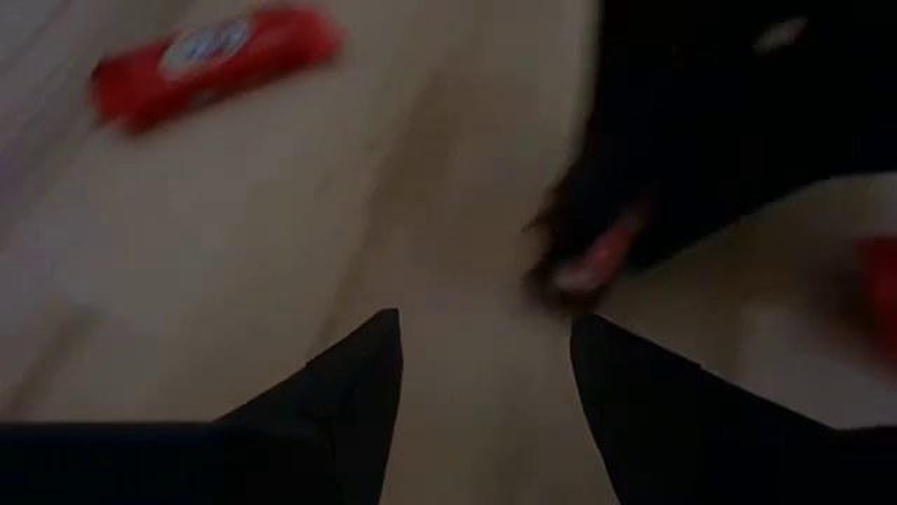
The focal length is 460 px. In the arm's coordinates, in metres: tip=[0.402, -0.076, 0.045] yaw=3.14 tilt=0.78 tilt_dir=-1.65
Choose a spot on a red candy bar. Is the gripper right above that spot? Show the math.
Red candy bar: pixel (212, 63)
Spot straight below the gripper: (473, 369)
Error right in the picture ≈ -0.101 m
Error up in the picture ≈ 0.112 m
Picture right, in the arm's axes = (cos(yaw), sin(yaw)) = (cos(3.14), sin(3.14)) = (-1.000, 0.002)
Picture up, in the arm's axes = (-sin(yaw), cos(yaw)) = (-0.002, -1.000)
Move = error right * picture right + error up * picture up = -0.101 * (-1.000, 0.002) + 0.112 * (-0.002, -1.000) = (0.101, -0.112) m
Target = tip + move = (0.402, -0.076) + (0.101, -0.112) = (0.503, -0.188) m
Distance to move = sqrt(0.101^2 + (-0.112)^2) = 0.151 m
Lined up (within 0.02 m)? 0.151 >= 0.02, so no
